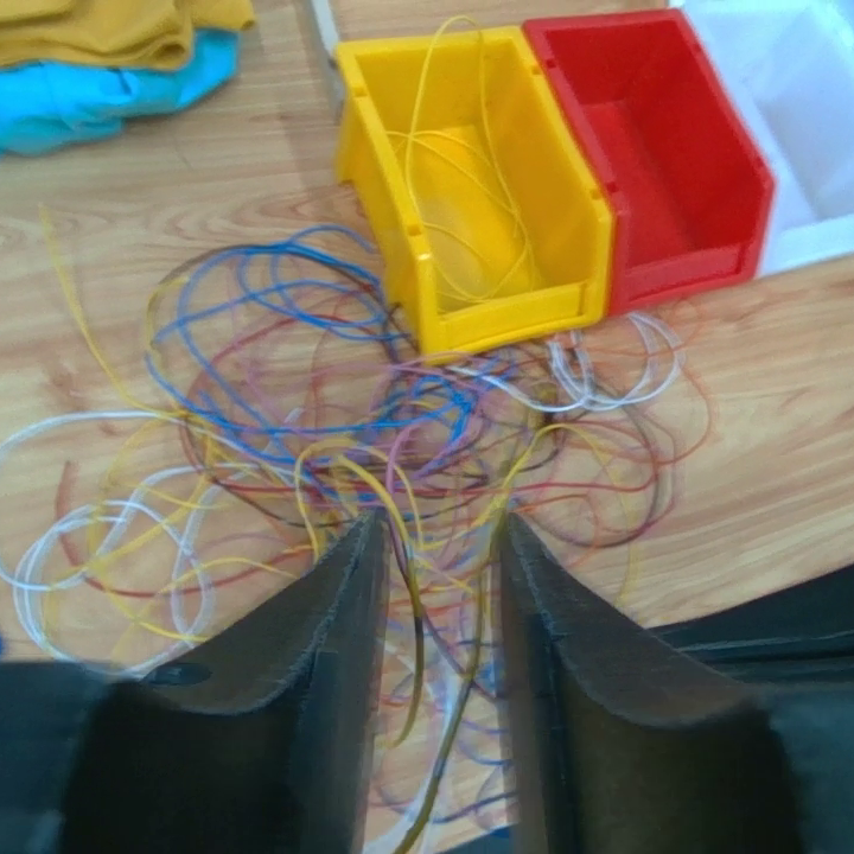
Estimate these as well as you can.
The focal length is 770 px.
(1) I need to center on the yellow bin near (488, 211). Shift left or right?
Solution: Right.
(2) How far does the arm still need to advance before the fingertips are even with the yellow bin? Round it.
Solution: 14 inches.
